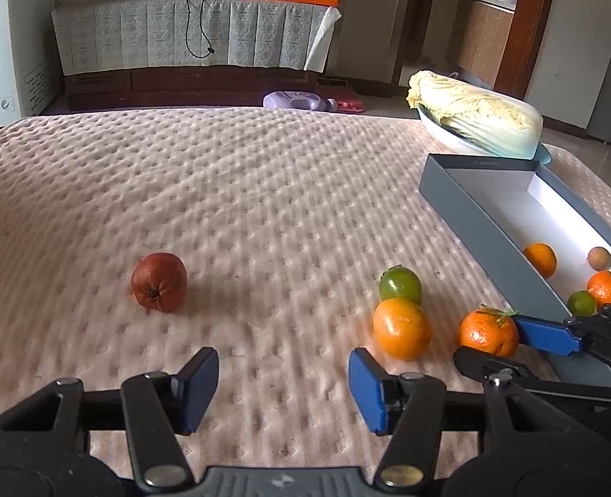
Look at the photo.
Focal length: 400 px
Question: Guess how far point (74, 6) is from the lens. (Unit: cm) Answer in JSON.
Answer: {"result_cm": 124.5}

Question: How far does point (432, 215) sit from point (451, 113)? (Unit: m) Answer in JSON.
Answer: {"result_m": 0.210}

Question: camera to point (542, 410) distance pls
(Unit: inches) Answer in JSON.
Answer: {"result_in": 2.9}

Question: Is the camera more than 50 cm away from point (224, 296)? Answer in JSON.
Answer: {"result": false}

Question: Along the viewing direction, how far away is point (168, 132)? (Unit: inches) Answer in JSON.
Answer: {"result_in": 16.0}

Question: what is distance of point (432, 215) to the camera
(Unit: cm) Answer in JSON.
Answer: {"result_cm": 35.1}

